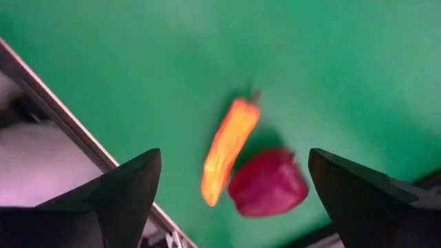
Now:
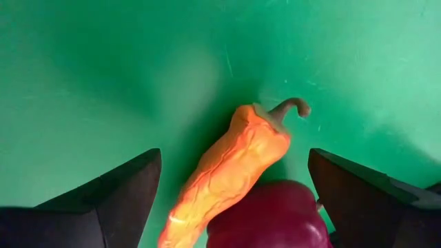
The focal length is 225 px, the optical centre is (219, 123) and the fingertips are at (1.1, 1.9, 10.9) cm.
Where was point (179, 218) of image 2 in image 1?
[209, 167]
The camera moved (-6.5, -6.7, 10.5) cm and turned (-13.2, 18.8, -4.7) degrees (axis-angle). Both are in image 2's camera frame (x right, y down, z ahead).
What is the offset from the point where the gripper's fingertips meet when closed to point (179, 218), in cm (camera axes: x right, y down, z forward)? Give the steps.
Same point in image 1: (209, 167)
Lens distortion: small
Without the rotation = (209, 167) rotated by (13.2, -18.8, 4.7) degrees = (130, 111)
Parallax in y = 111 − 218 = -107 px
Pixels from centre = 111 − 123 = -12 px
Depth = (focal length × move down − pixels from centre × move ahead) / parallax = (225 × (-6.7) − (-12) × 10.5) / (-107) = (-1507.5 − (-126)) / (-107) = -1381.5 / (-107) = 12.9 cm
Right of the camera = (x − centre x) × depth / focal length = (179 − 219) × 12.9 / 225 = -2.3 cm
Down from the camera = (y − centre y) × depth / focal length = (218 − 123) × 12.9 / 225 = 5.4 cm
From the fingertips = (right, down, depth) − fingertips = (-2.3, 5.4, 12.9) − (1.1, 1.9, 10.9) = (-3.4, 3.5, 2.0) cm
Would closing now pinch that exact spot? no
